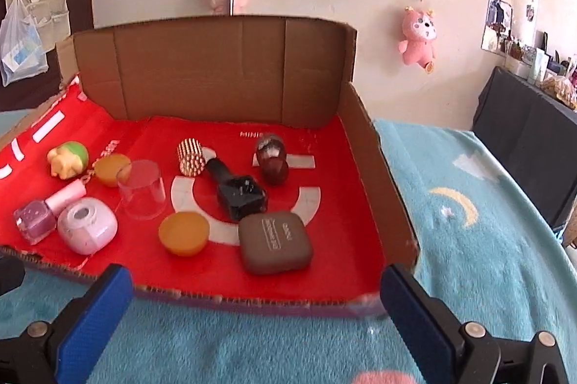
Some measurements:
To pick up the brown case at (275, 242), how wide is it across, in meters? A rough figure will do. I'd say 0.05 m.
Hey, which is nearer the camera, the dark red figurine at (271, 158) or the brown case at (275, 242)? The brown case, it seems.
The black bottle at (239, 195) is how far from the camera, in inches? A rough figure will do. That's 9 in.
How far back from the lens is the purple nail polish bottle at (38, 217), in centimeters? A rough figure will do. The camera is 21 cm from the purple nail polish bottle at (38, 217).
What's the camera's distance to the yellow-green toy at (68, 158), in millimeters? The depth is 263 mm.
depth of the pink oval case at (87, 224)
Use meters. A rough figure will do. Estimated at 0.20 m.
